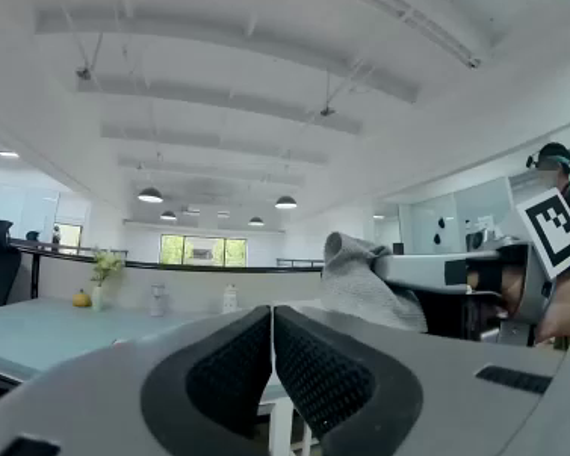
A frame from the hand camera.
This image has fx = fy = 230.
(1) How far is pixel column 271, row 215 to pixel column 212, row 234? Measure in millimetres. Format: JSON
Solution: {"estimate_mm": 1734}
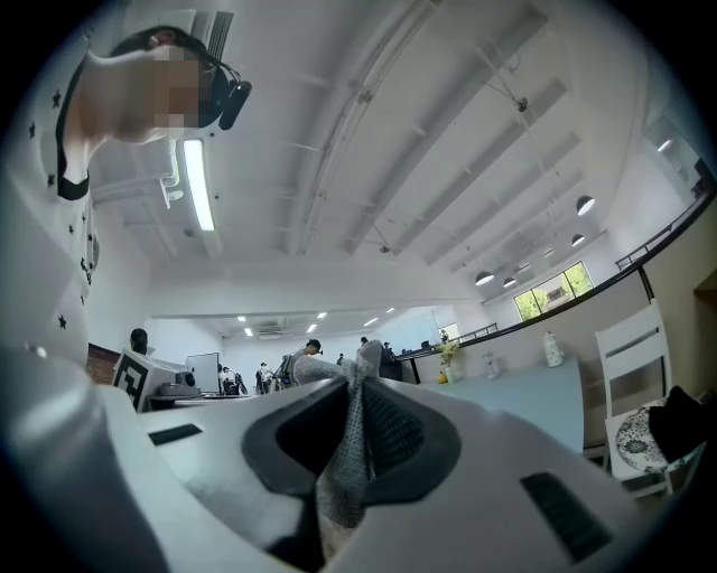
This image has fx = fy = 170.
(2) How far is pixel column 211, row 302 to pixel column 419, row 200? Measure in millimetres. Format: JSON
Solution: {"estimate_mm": 4301}
